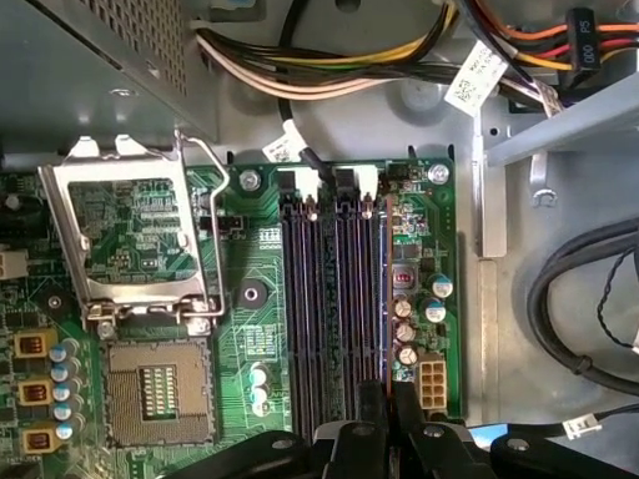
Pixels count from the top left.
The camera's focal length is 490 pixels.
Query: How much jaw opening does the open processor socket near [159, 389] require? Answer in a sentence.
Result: The breadth of the open processor socket near [159, 389] is about 3.9 cm.
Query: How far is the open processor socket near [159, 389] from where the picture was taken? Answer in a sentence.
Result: The distance from the camera to the open processor socket near [159, 389] comes out to 19.0 cm.
